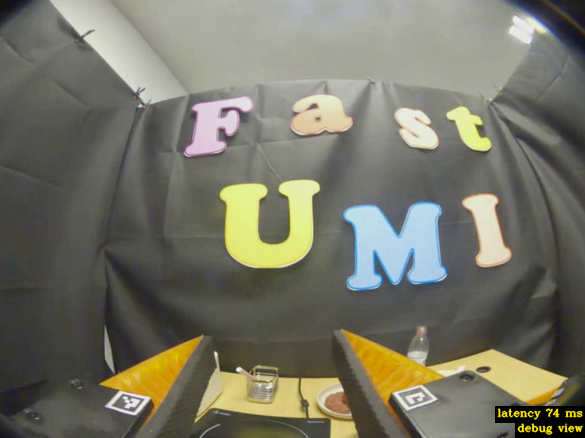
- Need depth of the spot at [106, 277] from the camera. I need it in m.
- It's about 0.744 metres away.
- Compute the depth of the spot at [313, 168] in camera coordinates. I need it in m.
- Roughly 0.893 metres from the viewpoint.
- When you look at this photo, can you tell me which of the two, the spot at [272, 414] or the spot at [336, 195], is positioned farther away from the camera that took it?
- The spot at [336, 195].
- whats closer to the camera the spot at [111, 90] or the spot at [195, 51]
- It's the spot at [111, 90].
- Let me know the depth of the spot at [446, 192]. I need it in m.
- About 0.832 metres.
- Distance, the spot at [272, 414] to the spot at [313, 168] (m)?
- Close to 0.906 metres.
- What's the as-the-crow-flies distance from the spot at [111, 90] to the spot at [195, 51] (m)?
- 1.473 metres
